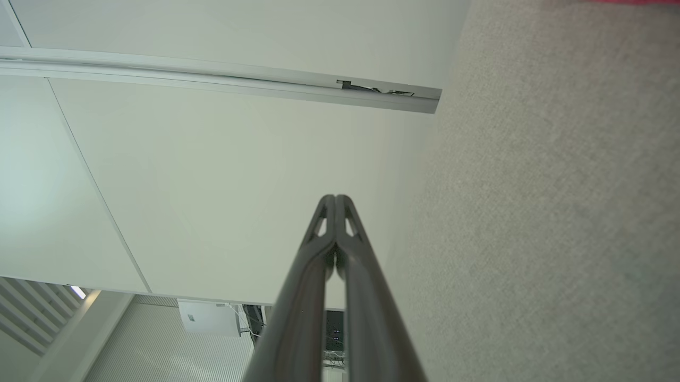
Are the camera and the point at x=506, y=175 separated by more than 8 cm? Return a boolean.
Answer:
true
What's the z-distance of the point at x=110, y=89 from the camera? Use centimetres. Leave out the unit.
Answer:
66.4
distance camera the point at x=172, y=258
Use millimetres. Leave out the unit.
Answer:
1069
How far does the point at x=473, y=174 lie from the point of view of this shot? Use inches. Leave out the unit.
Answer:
9.7
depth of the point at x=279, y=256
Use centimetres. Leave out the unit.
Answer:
105.1
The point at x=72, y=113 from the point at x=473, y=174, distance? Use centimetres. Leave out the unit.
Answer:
101.5
